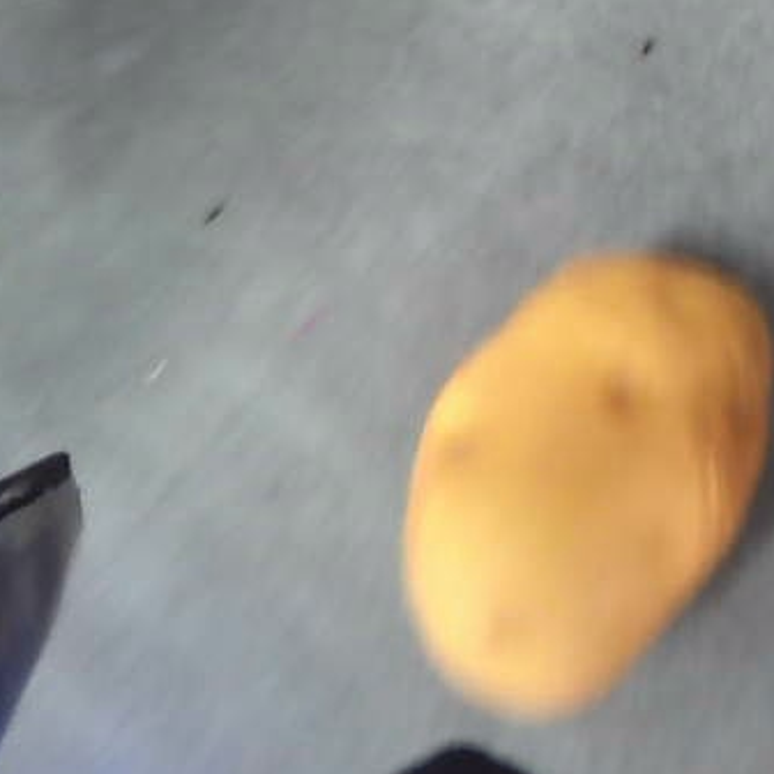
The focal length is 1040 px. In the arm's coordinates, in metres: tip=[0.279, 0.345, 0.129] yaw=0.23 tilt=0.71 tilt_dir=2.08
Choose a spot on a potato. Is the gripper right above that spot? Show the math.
Potato: at (588, 475)
Going straight down, the gripper lands at: (516, 519)
Offset right in the image ≈ 0.014 m
Offset up in the image ≈ 0.008 m
Image right, in the arm's axes = (cos(yaw), sin(yaw)) = (cos(0.23), sin(0.23)) = (0.974, 0.228)
Image up, in the arm's axes = (-sin(yaw), cos(yaw)) = (-0.228, 0.974)
Move = offset right × image right + offset up × image up = 0.014 × (0.974, 0.228) + 0.008 × (-0.228, 0.974) = (0.012, 0.011) m
New position = tip + move = (0.279, 0.345) + (0.012, 0.011) = (0.291, 0.356) m
Length of the move = √(0.012² + 0.011²) = 0.016 m
Lined up (within 0.02 m)? 0.016 < 0.02, so yes
